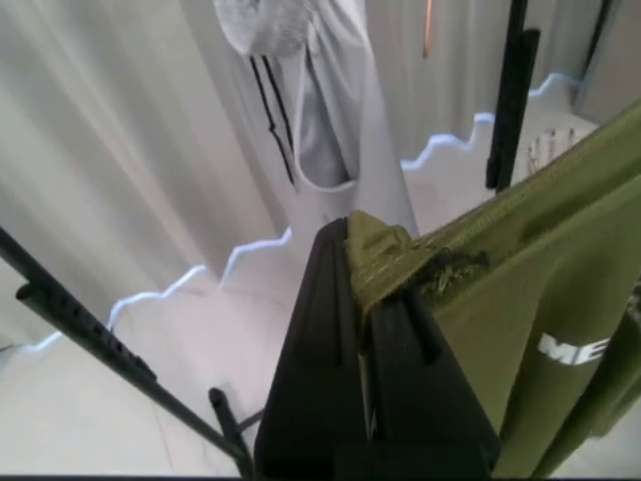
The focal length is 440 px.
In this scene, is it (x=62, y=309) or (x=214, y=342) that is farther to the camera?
(x=214, y=342)

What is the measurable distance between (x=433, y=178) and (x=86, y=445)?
4.291 ft

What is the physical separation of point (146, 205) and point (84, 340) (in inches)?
26.86

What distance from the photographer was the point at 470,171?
148.7 cm

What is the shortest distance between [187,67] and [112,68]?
163mm

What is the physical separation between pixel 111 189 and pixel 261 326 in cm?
54.3

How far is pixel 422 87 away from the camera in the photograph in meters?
1.390

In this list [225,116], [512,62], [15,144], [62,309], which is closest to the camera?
[62,309]

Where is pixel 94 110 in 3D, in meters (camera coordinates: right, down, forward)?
(-0.504, -0.291, 0.948)

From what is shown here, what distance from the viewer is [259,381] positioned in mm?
1127

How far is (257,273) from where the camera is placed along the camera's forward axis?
1.364 meters

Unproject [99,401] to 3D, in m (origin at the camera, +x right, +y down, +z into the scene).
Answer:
(-0.608, 0.444, 1.169)

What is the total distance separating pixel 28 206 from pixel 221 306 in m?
0.568

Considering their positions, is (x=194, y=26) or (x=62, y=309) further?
(x=194, y=26)

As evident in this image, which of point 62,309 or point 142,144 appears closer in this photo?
point 62,309

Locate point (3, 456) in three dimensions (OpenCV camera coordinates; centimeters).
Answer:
(-83.8, 57.1, 111.1)

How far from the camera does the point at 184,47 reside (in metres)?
0.964

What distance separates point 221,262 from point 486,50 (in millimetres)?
1097

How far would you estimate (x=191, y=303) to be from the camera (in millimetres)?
1330

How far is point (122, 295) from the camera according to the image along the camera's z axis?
1312mm

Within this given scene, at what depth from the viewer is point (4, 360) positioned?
124.1 cm

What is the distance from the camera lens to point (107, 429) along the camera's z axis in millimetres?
1113

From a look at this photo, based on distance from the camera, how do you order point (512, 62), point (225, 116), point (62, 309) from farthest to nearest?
1. point (225, 116)
2. point (512, 62)
3. point (62, 309)
